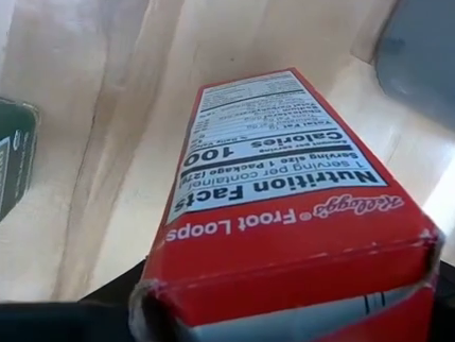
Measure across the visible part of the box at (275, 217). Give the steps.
Actual span ≈ 4.1 cm
Edges: (163, 217), (426, 217)
Span in pixels = 426 - 163 = 263 px
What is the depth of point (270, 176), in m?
0.062
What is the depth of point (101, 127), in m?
0.150
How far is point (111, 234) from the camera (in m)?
0.170
